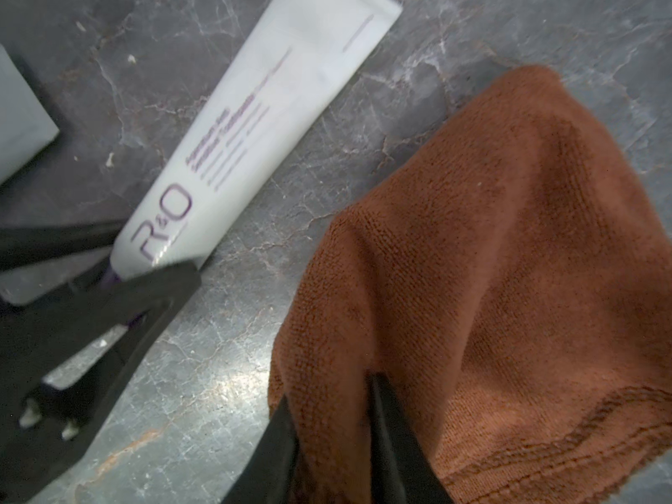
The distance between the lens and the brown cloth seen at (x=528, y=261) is 112 millimeters.
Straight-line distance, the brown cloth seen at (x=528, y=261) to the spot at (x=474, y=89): 72 millimeters.
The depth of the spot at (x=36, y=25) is 140 millimeters.
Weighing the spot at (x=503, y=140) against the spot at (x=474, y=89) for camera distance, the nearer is the spot at (x=503, y=140).
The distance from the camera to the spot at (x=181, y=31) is 132 millimeters.
